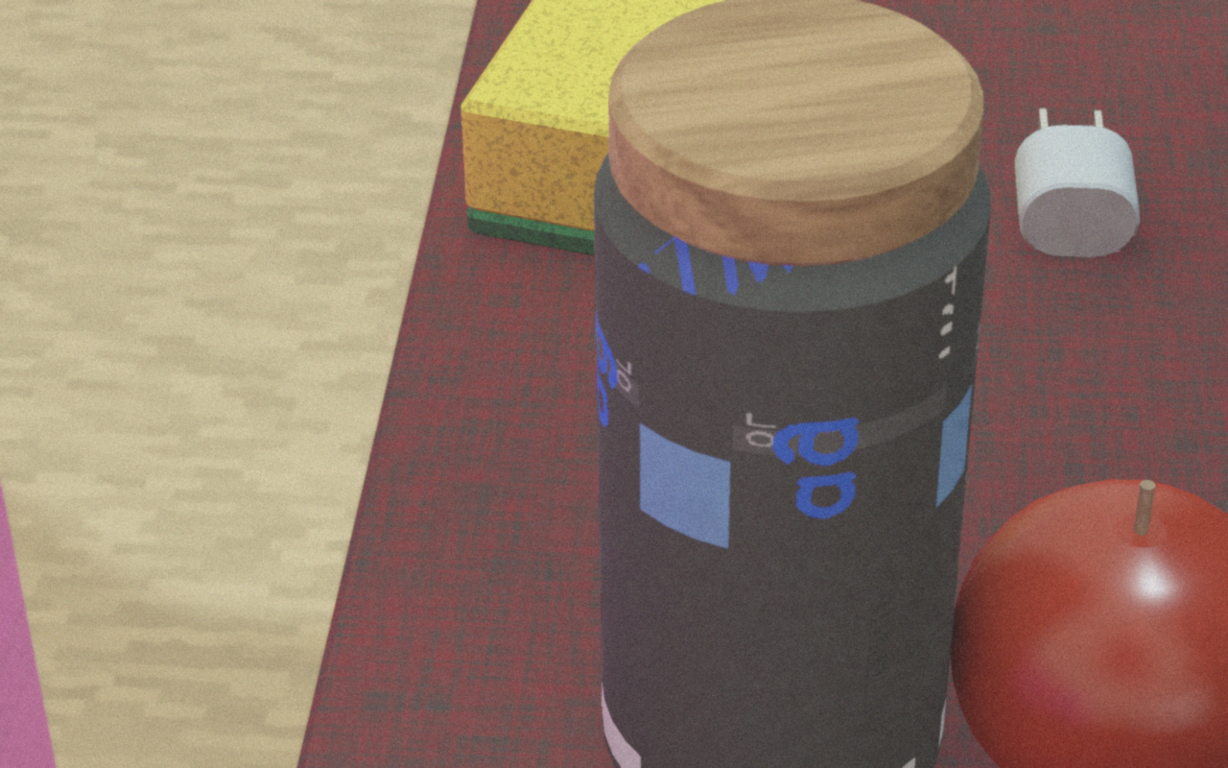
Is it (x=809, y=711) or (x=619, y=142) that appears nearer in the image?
(x=619, y=142)

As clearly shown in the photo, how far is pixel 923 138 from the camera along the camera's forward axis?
40.6 cm

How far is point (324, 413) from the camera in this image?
1956 mm

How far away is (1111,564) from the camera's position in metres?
0.462

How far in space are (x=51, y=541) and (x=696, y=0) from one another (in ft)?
4.221

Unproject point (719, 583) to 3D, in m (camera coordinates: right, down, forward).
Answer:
(0.017, 0.032, 0.443)

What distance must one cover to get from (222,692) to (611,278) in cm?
135.3

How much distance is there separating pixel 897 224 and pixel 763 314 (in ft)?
0.078

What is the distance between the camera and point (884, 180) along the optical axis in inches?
15.71

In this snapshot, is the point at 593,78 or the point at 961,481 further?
the point at 593,78

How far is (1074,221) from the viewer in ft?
2.022

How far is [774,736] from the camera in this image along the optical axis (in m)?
0.462

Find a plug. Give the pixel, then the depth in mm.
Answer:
(1076, 190), 611 mm

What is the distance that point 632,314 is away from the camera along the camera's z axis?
42.3 cm

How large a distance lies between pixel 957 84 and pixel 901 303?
3.5cm

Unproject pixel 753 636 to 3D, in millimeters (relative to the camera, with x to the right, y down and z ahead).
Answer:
(23, 41, 448)

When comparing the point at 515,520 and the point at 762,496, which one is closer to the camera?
the point at 762,496

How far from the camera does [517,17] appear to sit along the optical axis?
0.707 meters
